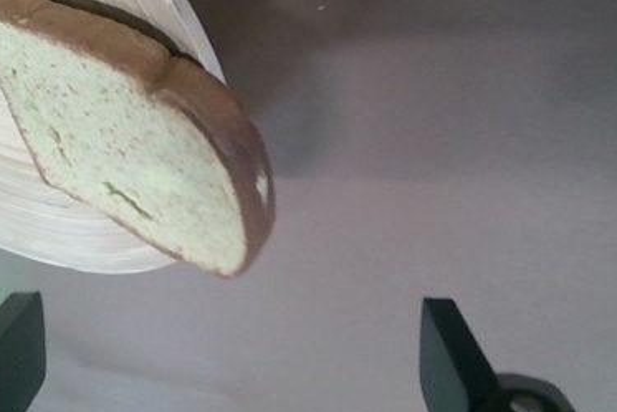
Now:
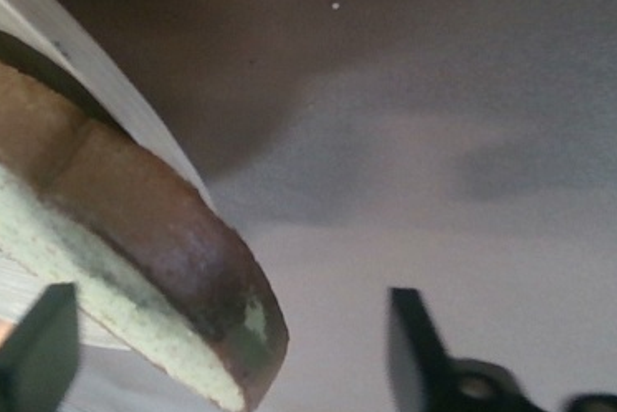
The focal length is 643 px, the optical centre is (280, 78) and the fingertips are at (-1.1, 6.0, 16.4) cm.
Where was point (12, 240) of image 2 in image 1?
[78, 159]
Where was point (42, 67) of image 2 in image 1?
[140, 25]
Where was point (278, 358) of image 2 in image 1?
[269, 224]
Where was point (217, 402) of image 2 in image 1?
[220, 270]
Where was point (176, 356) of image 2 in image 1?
[199, 226]
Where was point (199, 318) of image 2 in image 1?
[234, 171]
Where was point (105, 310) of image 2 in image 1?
[145, 205]
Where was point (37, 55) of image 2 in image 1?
[135, 17]
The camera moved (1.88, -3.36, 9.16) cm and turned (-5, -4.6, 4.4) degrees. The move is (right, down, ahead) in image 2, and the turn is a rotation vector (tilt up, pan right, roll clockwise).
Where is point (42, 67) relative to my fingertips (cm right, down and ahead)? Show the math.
Match in image 1: (140, 25)
Lens distortion: small
Without the rotation = (140, 25) rotated by (5, 4.6, -4.4) degrees = (186, -22)
Disparity in x = 186 - 42 = 144 px
Pixels from centre = 186 - 280 = -94 px
Depth = (focal length * move right - pixels from centre * move ahead) / disparity = (643 * 1.88 - (-94) * 9.16) / 144 = (1208.84 - (-861.04)) / 144 = 2069.88 / 144 = 14.4 cm
Right of the camera = (x - centre x) * depth / focal length = (42 - 280) * 14.4 / 643 = -5.3 cm
Down from the camera = (y - centre y) * depth / focal length = (67 - 78) * 14.4 / 643 = -0.2 cm
From the fingertips = (right, down, depth) - fingertips = (-5.3, -0.2, 14.4) - (-1.1, 6.0, 16.4) = (-4.2, -6.2, -2.0) cm
Would closing now pinch that exact spot? no
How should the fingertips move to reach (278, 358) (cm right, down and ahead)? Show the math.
Match in image 1: (269, 224)
Lens distortion: small
Without the rotation = (269, 224) rotated by (5, 4.6, -4.4) degrees = (329, 165)
Disparity in y = 165 - 358 = -193 px
Pixels from centre = 165 - 78 = 87 px
Depth = (focal length * move down - pixels from centre * move ahead) / disparity = (643 * (-3.36) - 87 * 9.16) / (-193) = (-2160.48 - 796.92) / (-193) = -2957.4 / (-193) = 15.3 cm
Right of the camera = (x - centre x) * depth / focal length = (278 - 280) * 15.3 / 643 = 0.0 cm
Down from the camera = (y - centre y) * depth / focal length = (358 - 78) * 15.3 / 643 = 6.7 cm
From the fingertips = (right, down, depth) - fingertips = (0.0, 6.7, 15.3) - (-1.1, 6.0, 16.4) = (1.1, 0.7, -1.1) cm
Would closing now pinch that exact spot? yes
